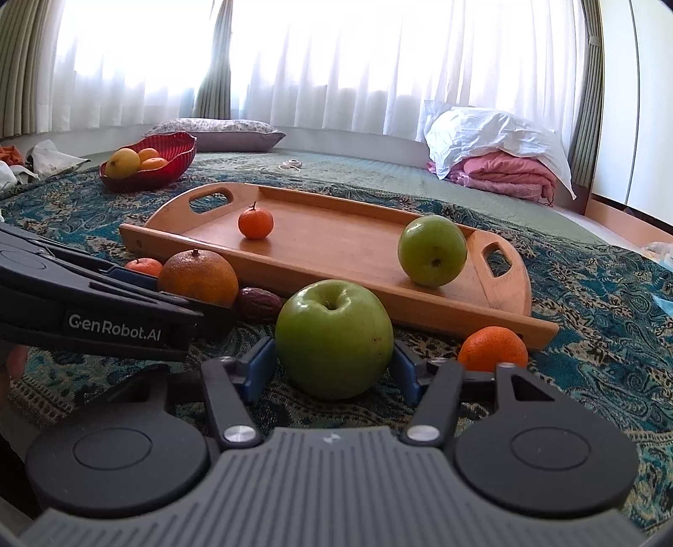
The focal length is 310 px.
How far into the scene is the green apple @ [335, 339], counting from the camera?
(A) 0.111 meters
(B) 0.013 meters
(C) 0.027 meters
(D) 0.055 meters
A
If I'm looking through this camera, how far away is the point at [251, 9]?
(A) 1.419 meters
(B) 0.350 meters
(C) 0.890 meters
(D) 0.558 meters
A
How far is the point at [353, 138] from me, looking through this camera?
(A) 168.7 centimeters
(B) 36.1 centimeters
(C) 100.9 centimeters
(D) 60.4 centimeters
A
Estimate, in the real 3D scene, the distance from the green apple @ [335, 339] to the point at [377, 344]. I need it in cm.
1.7 centimeters.
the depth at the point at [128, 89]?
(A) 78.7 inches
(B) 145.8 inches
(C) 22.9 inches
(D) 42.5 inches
D
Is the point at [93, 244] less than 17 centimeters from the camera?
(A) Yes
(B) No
B
